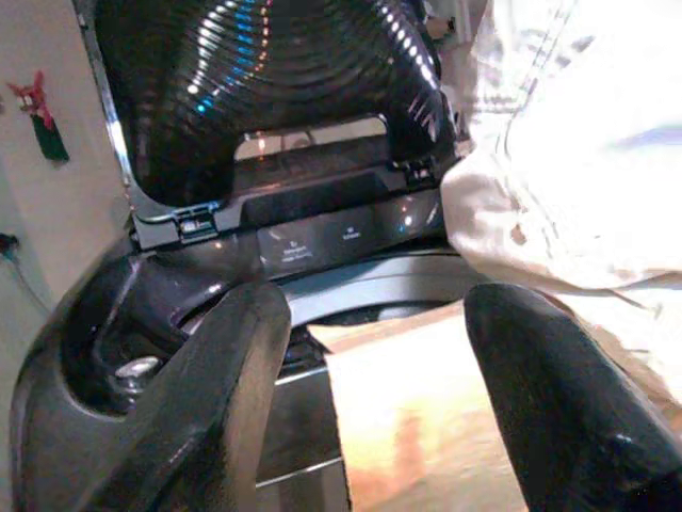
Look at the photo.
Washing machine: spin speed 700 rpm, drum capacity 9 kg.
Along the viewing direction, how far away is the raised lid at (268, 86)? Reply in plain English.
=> In this image, the depth of the raised lid at (268, 86) is roughly 0.51 m.
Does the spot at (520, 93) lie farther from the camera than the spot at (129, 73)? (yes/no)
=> No.
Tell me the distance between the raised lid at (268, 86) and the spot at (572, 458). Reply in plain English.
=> Taking depth into account, the raised lid at (268, 86) and the spot at (572, 458) are 0.52 m apart.
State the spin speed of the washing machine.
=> The washing machine's spin speed is 700 rpm.
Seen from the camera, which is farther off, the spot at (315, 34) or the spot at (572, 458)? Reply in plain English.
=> Between the spot at (315, 34) and the spot at (572, 458), the more distant from the lens is the spot at (315, 34).
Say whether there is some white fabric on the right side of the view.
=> Yes, there is.
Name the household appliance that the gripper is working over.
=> A top-loading washing machine
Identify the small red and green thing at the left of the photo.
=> It looks like a small figure or decoration on the wall, with a red top and a green lower part.
